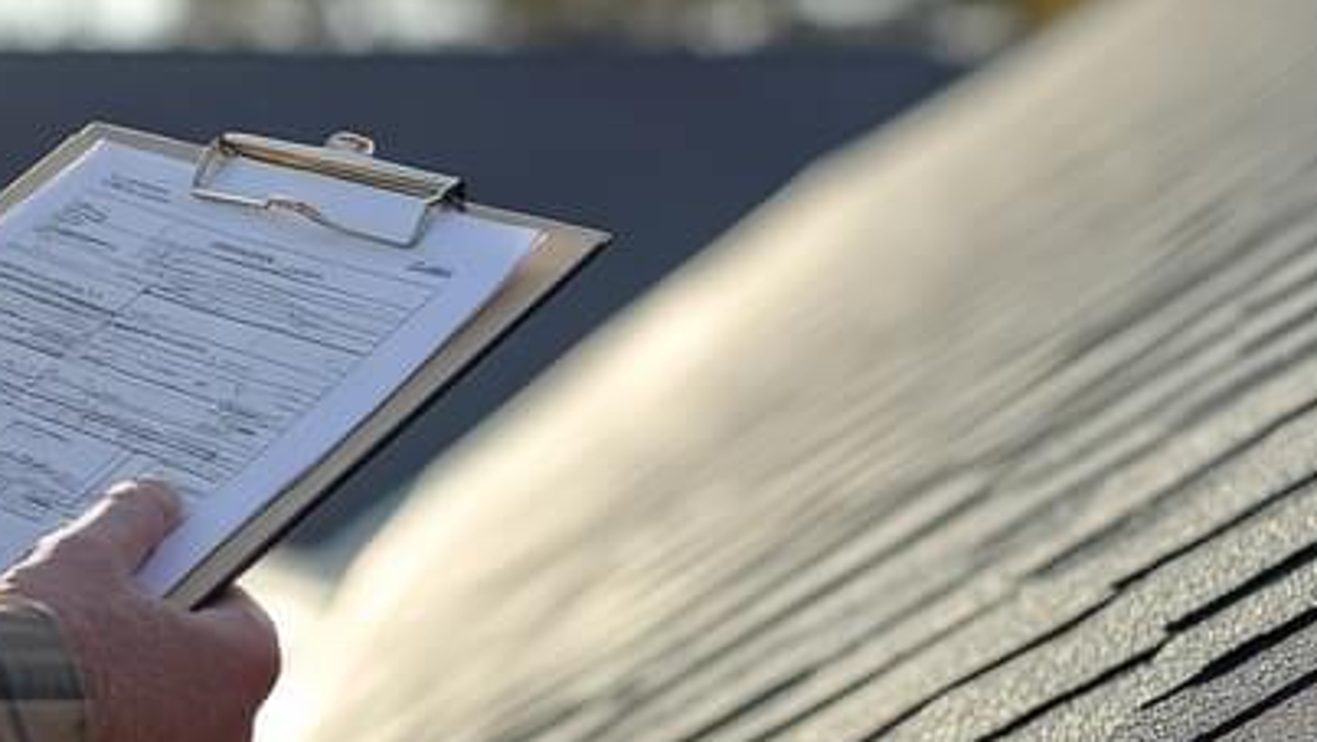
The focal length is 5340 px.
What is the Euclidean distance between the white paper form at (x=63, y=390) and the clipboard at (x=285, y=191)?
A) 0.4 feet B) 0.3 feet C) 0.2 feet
A) 0.4 feet
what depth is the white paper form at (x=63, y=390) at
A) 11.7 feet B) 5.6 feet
B) 5.6 feet
